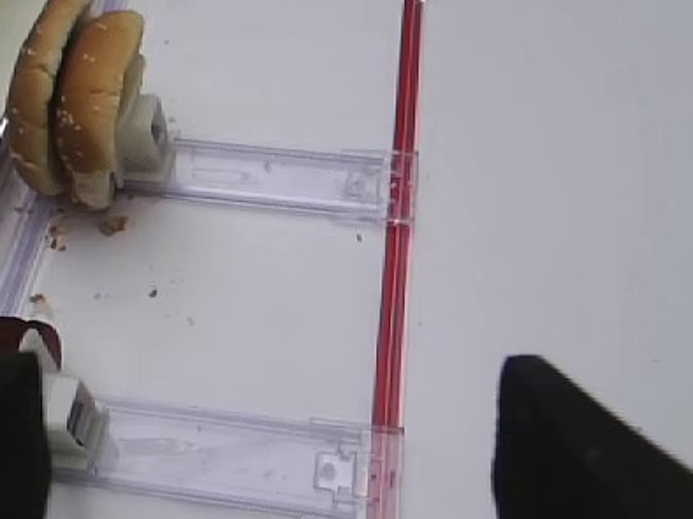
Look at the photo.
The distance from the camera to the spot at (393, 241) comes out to 15.3 inches.
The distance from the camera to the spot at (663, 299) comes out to 15.0 inches.
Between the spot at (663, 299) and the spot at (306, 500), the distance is 6.8 inches.
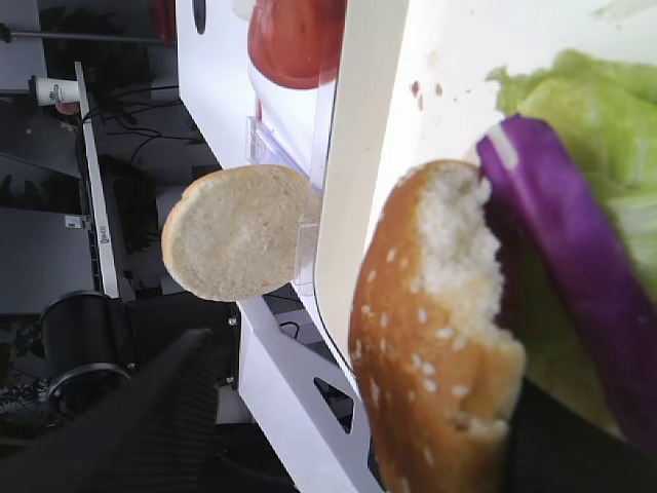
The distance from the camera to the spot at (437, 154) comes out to 7.9 inches.
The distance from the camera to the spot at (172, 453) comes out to 3.7 inches.
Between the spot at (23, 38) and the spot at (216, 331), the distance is 69.8 inches.
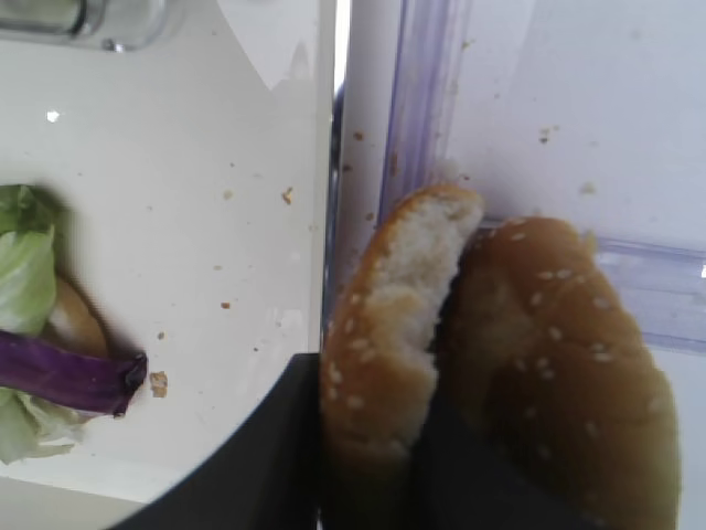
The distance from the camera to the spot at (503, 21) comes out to 5.4 inches.
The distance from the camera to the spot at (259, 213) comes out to 6.7 inches.
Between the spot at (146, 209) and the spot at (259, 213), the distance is 1.5 inches.
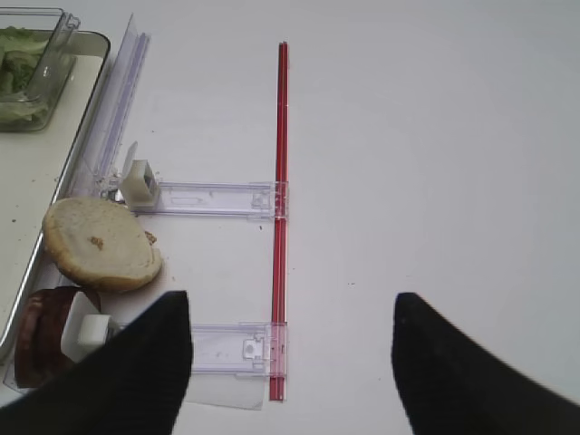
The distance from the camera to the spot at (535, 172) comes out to 17.2 inches.
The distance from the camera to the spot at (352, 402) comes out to 12.2 inches.
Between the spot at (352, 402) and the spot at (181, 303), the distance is 9.4 inches.
